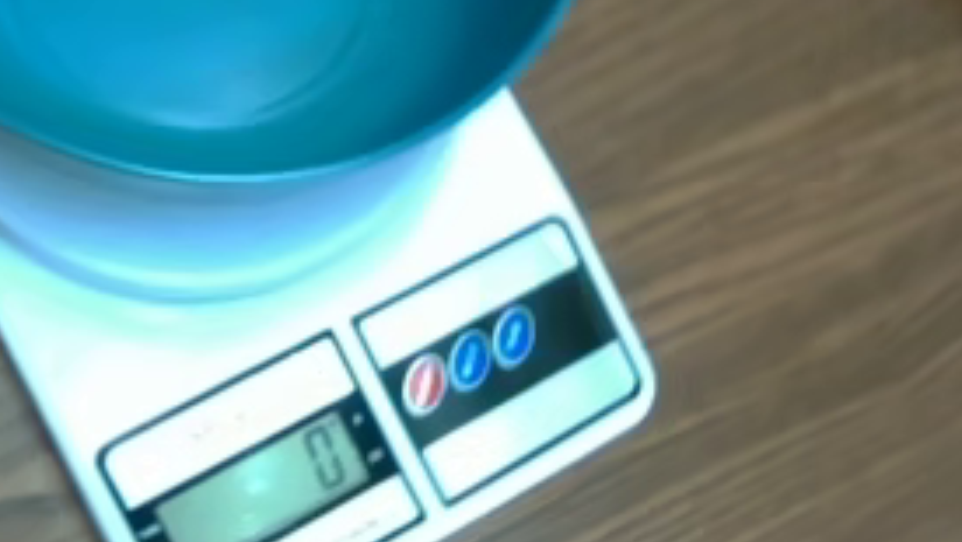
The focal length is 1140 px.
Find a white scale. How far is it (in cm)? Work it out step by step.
Position in the image: (334, 351)
Endpoints: (22, 373), (521, 120)
Span in pixels = √((521 - 22)² + (373 - 120)²) = 559 px
Real span ≈ 14.9 cm
Depth = focal length · real span / span in pixels = 1140 · 14.9 / 559 = 30.4 cm
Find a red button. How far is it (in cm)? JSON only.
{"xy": [425, 375], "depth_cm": 29.8}
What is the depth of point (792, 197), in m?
0.356
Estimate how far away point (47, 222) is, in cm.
26.7
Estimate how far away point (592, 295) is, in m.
0.314
